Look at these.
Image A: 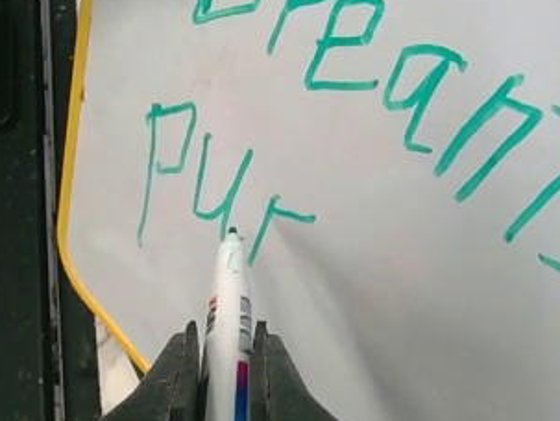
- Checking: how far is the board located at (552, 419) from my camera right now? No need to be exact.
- 18 cm.
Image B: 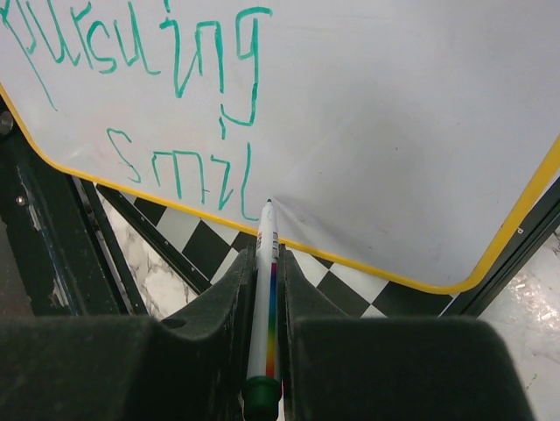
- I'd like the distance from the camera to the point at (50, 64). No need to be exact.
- 22 cm.
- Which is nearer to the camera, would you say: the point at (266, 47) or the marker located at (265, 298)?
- The marker located at (265, 298).
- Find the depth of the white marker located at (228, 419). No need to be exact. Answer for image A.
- 12 cm.
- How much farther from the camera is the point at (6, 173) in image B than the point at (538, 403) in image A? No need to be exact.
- 25 cm.
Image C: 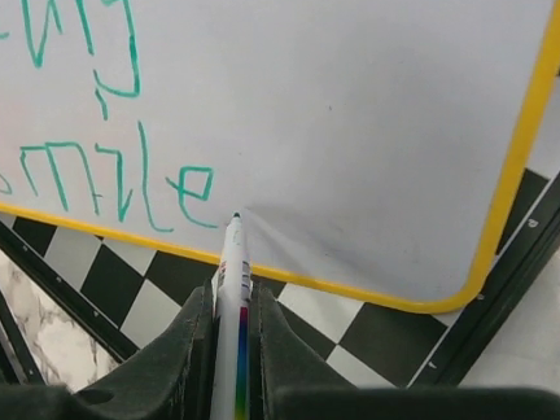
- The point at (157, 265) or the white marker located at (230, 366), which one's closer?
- The white marker located at (230, 366).
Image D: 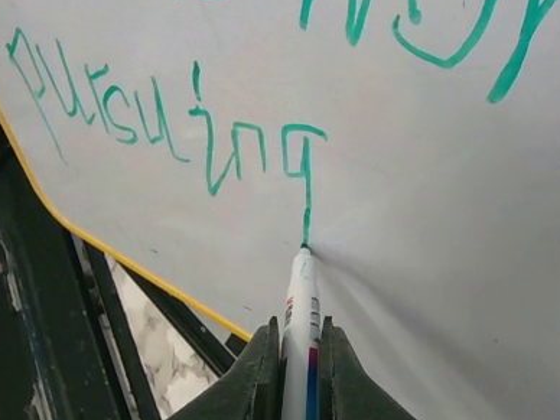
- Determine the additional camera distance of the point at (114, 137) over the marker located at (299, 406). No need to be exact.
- 15 cm.
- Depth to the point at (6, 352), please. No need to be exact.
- 46 cm.
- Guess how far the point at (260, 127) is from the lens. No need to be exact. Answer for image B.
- 18 cm.
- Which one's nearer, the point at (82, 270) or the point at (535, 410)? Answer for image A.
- The point at (535, 410).
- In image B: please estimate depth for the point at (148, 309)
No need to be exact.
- 33 cm.
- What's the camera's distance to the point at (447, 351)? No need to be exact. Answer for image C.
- 21 cm.
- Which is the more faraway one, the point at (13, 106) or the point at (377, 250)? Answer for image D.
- The point at (13, 106).
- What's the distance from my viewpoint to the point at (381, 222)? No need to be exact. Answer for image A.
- 20 cm.
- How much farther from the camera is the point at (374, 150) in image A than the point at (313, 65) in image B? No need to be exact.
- 4 cm.
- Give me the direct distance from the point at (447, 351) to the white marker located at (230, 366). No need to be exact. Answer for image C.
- 14 cm.
